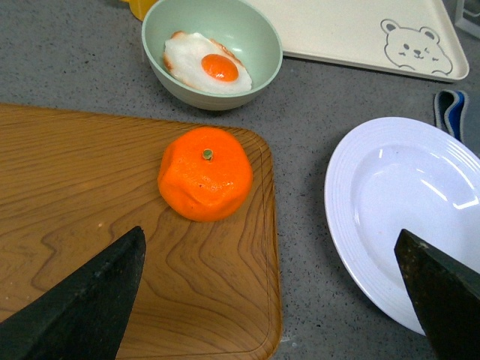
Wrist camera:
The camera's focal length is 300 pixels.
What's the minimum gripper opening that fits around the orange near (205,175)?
7.0 centimeters.
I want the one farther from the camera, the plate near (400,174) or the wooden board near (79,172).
The plate.
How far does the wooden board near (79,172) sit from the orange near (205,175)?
11.5 centimeters.
